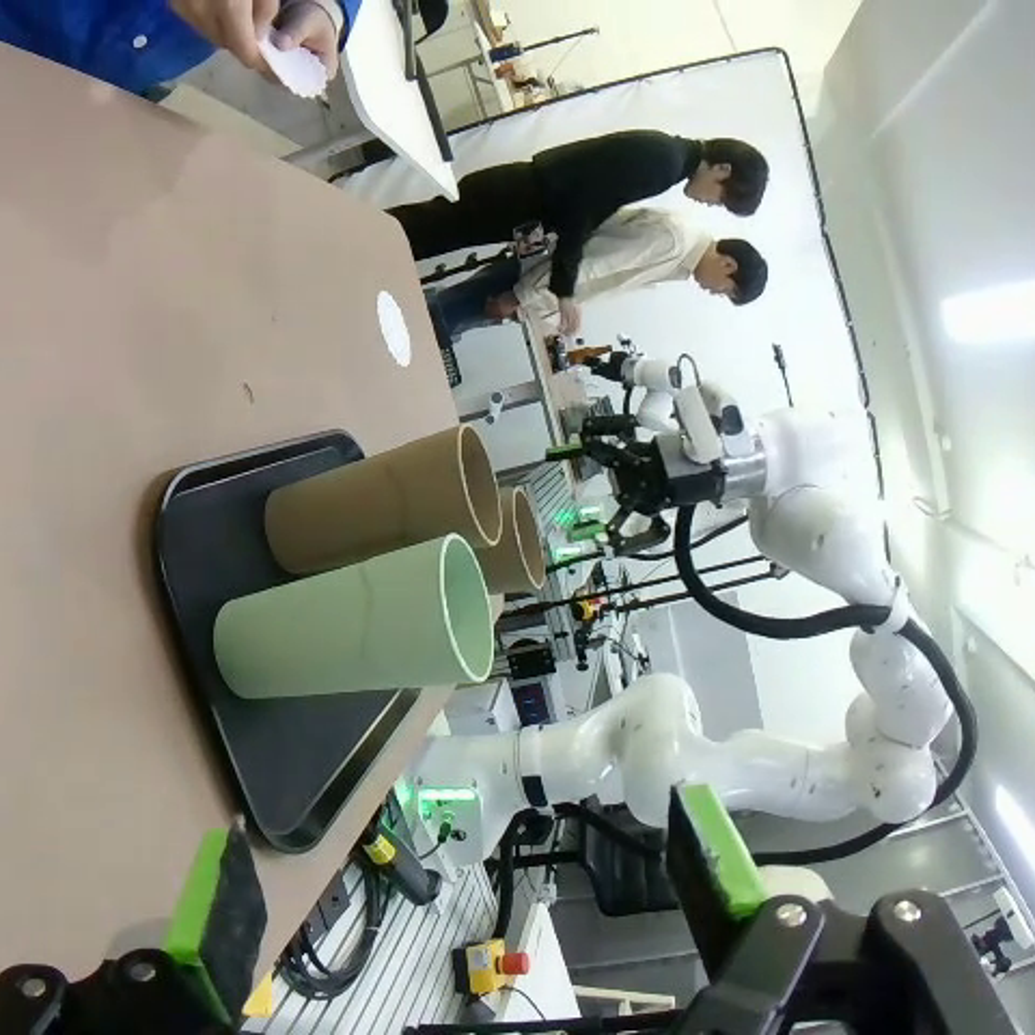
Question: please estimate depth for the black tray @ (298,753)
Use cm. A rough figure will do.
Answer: Approximately 53 centimetres.

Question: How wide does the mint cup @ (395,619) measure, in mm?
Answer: Around 69 millimetres, I'd say.

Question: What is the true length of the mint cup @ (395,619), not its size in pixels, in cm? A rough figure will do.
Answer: I'd say 17 centimetres.

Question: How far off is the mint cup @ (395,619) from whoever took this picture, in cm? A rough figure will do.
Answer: Its depth is about 41 centimetres.

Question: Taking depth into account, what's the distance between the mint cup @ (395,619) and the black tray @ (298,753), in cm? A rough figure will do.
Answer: Around 18 centimetres, point to point.

